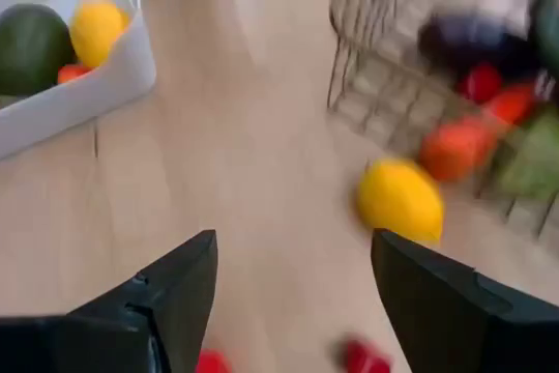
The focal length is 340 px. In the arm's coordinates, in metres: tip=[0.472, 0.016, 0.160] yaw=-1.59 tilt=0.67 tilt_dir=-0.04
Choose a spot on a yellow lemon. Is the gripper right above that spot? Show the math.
Yellow lemon: pixel (400, 200)
Where the gripper would land: (274, 272)
Offset right in the picture ≈ 0.086 m
Offset up in the picture ≈ 0.047 m
Picture right, in the arm's axes = (cos(yaw), sin(yaw)) = (cos(-1.59), sin(-1.59)) = (-0.019, -1.000)
Picture up, in the arm's axes = (-sin(yaw), cos(yaw)) = (1.000, -0.019)
Move = offset right × picture right + offset up × picture up = 0.086 × (-0.019, -1.000) + 0.047 × (1.000, -0.019) = (0.045, -0.087) m
New position = tip + move = (0.472, 0.016) + (0.045, -0.087) = (0.517, -0.071) m
Length of the move = √(0.045² + (-0.087)²) = 0.098 m
Lined up (within 0.02 m)? 0.098 ≥ 0.02, so no
